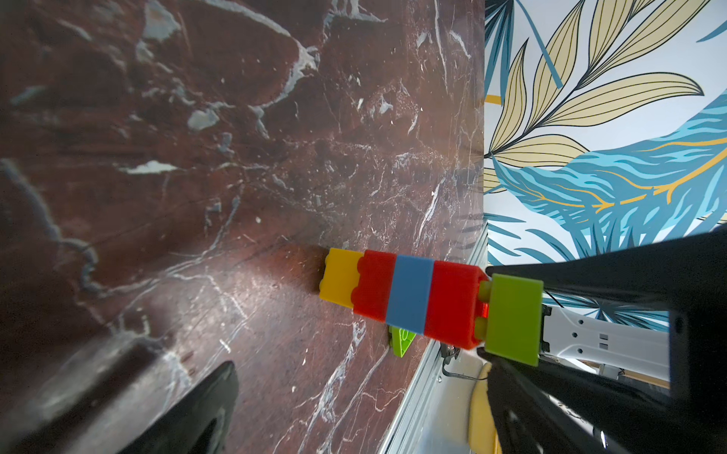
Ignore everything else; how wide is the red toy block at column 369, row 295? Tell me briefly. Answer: The width of the red toy block at column 369, row 295 is 1.8 cm.
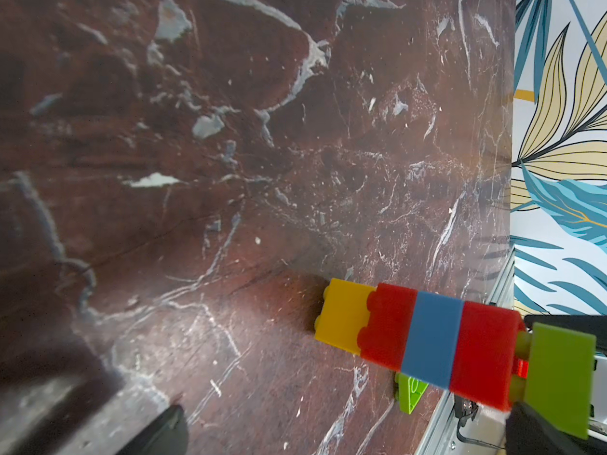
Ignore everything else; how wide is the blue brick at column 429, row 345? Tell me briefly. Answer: The width of the blue brick at column 429, row 345 is 1.9 cm.
